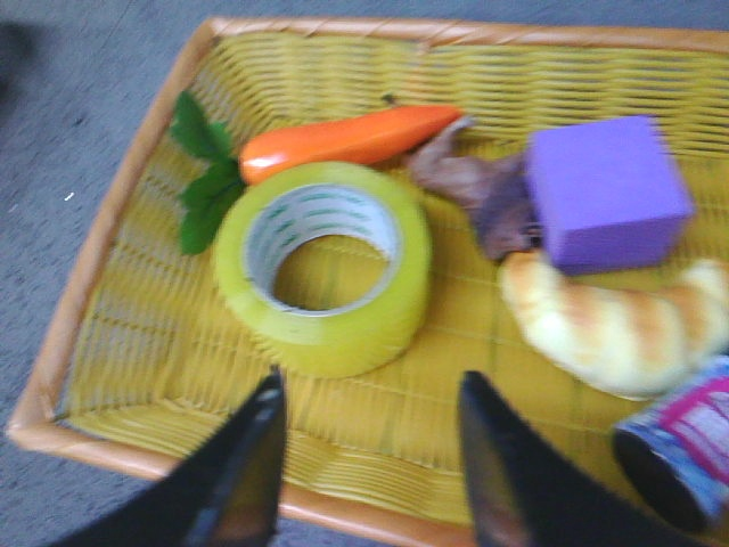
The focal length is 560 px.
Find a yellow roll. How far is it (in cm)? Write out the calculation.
Location: (310, 202)
Edge pixels: (322, 162), (322, 376)
Apparent size = 376 − 162 = 214 px
Physical size ≈ 11.8 cm
Depth = focal length × physical size / apparent size = 560 × 11.8 / 214 = 30.9 cm
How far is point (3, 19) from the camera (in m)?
0.512
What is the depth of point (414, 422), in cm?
28.2
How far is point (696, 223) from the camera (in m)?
0.321
